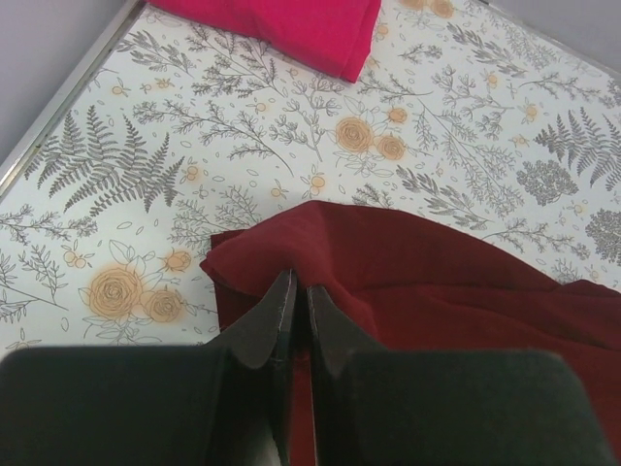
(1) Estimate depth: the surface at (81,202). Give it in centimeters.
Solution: Approx. 32.4 centimeters.
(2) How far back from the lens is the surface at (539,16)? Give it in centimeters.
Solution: Approx. 47.1 centimeters.
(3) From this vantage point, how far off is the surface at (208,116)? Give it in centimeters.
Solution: Approx. 36.2 centimeters.
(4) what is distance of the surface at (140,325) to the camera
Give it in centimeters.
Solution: Approx. 30.9 centimeters.
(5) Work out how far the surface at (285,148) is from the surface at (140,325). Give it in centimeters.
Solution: Approx. 20.5 centimeters.
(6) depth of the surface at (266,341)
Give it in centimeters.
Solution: Approx. 8.3 centimeters.
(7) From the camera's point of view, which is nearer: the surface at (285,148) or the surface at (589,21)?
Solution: The surface at (285,148).
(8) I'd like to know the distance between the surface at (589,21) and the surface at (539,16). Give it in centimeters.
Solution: Approx. 5.5 centimeters.
